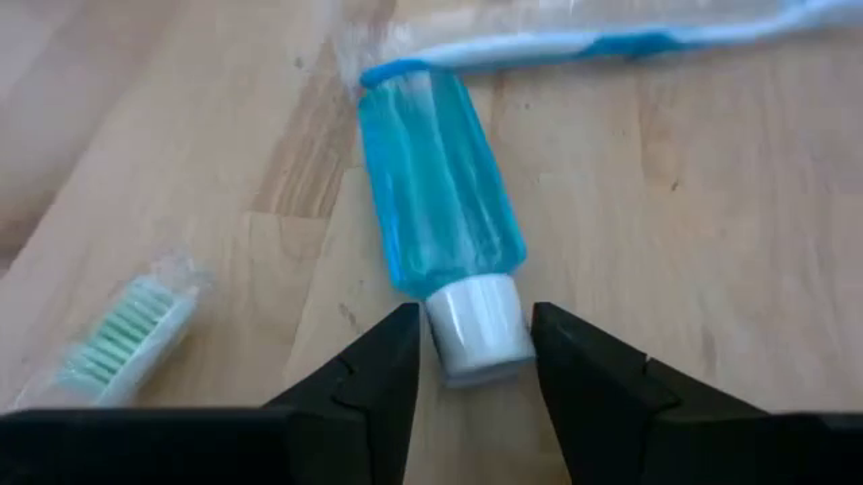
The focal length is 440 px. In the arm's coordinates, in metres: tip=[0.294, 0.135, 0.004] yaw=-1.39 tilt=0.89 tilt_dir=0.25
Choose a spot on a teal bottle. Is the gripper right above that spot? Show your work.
Teal bottle: at (441, 202)
Where the gripper would land: (476, 318)
Offset right in the image ≈ -0.008 m
Offset up in the image ≈ 0.028 m
Image right, in the arm's axes = (cos(yaw), sin(yaw)) = (cos(-1.39), sin(-1.39)) = (0.180, -0.984)
Image up, in the arm's axes = (-sin(yaw), cos(yaw)) = (0.984, 0.180)
Move = offset right × image right + offset up × image up = -0.008 × (0.180, -0.984) + 0.028 × (0.984, 0.180) = (0.026, 0.013) m
Target = tip + move = (0.294, 0.135) + (0.026, 0.013) = (0.320, 0.148) m
Distance to move = √(0.026² + 0.013²) = 0.029 m
Lined up (within 0.02 m)? 0.029 ≥ 0.02, so no
